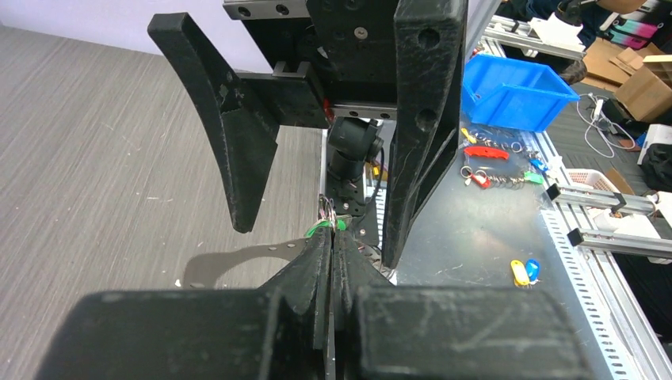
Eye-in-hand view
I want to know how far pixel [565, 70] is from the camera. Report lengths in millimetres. About 1259 mm.
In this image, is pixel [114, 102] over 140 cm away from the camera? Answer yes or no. No.
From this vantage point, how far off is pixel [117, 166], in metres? About 0.563 m.
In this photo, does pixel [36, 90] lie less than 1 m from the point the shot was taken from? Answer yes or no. Yes.
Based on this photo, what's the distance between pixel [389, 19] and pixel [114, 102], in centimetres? About 68.6 cm.
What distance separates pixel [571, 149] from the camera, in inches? About 93.6 in.
